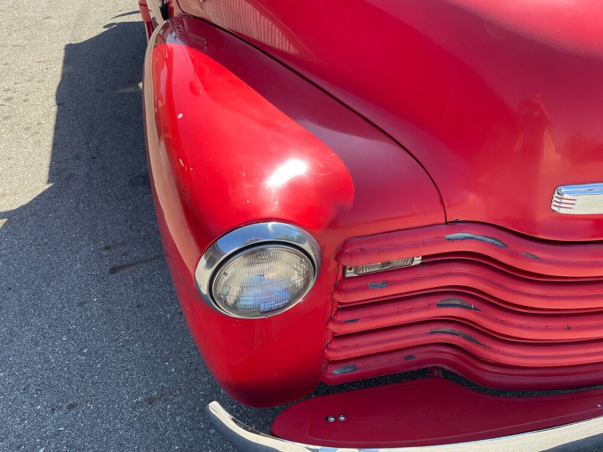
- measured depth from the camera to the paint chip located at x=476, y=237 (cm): 130
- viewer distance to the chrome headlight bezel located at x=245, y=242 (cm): 119
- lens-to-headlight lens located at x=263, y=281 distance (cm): 122
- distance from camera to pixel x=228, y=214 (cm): 120
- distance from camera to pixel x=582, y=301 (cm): 134
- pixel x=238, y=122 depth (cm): 134
